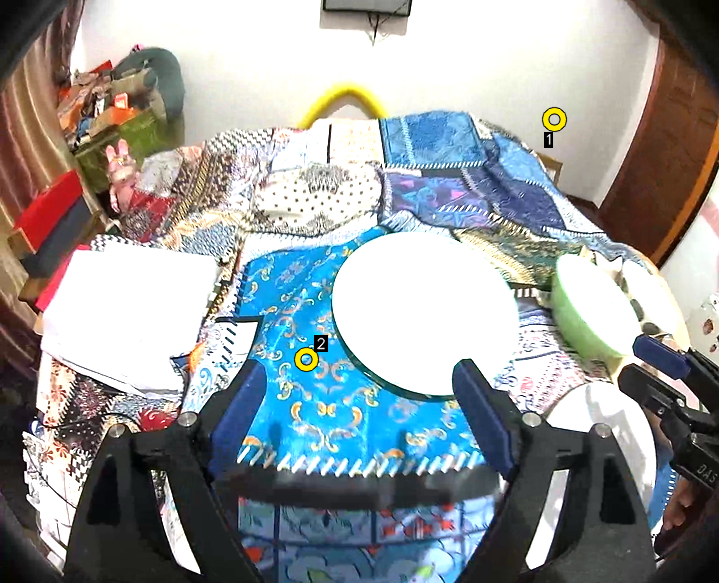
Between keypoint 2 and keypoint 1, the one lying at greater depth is keypoint 1.
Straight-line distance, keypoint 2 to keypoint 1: 195.7 cm.
